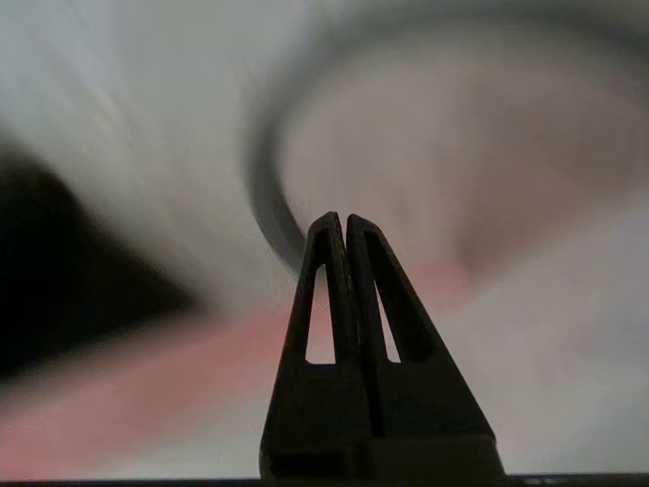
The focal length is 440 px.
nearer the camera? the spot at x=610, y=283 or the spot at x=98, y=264 The spot at x=610, y=283.
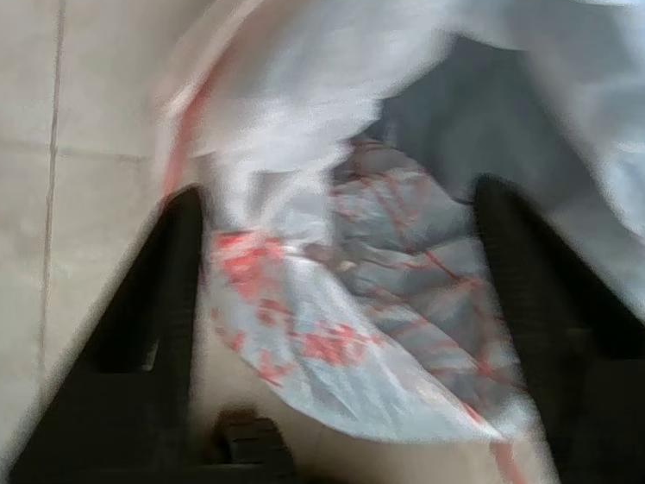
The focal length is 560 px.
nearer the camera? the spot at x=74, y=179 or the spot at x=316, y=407 The spot at x=316, y=407.
